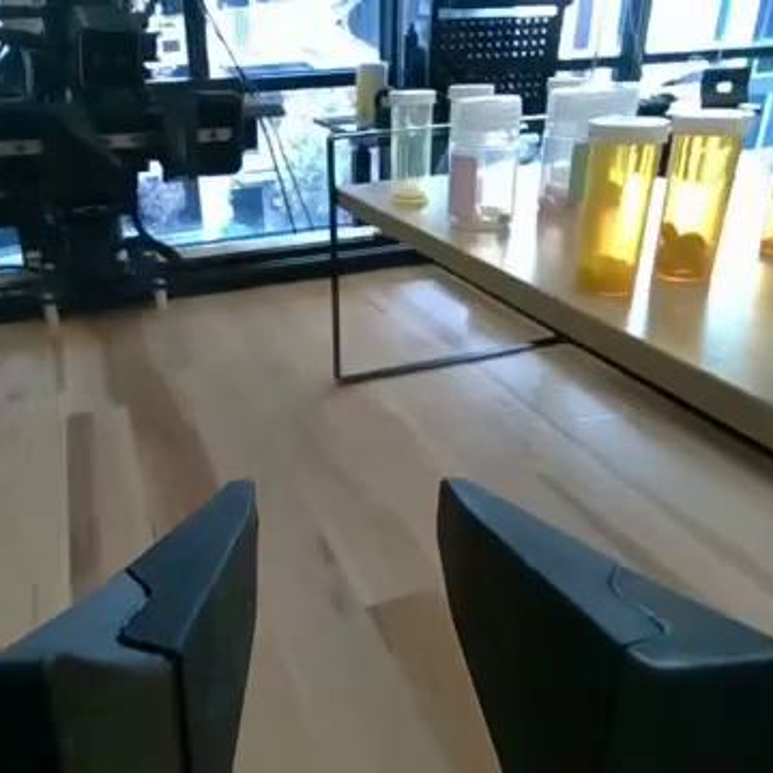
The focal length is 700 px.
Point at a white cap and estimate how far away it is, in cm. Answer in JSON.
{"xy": [615, 129], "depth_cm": 23.5}
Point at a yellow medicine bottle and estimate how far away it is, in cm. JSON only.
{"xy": [705, 129], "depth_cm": 24.8}
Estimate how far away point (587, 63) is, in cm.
363.1
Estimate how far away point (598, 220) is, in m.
0.253
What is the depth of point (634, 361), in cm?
22.9
